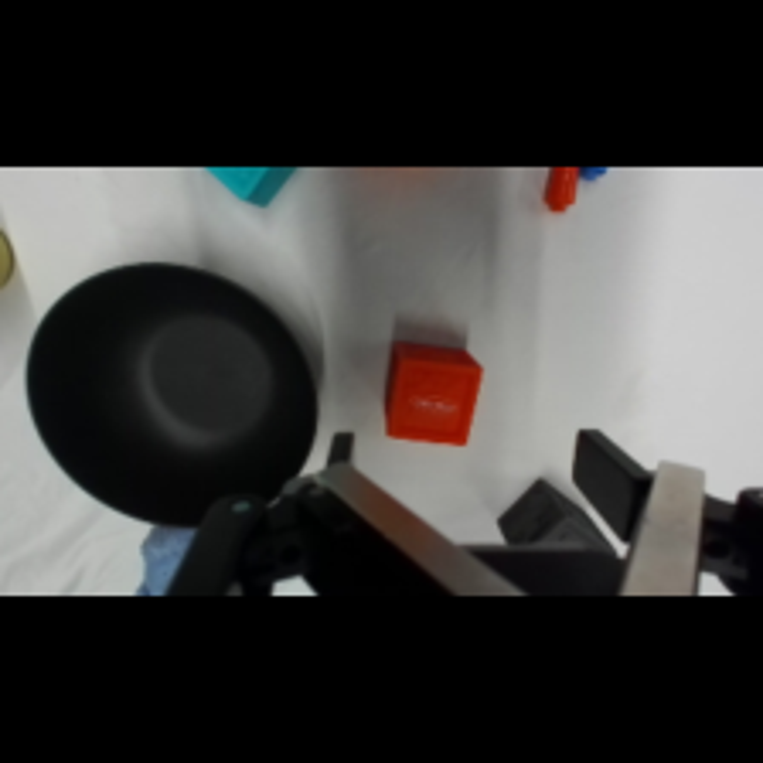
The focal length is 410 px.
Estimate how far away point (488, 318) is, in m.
0.31
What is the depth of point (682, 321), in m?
0.32
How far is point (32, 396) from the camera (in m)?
0.25
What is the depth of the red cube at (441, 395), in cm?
27.6
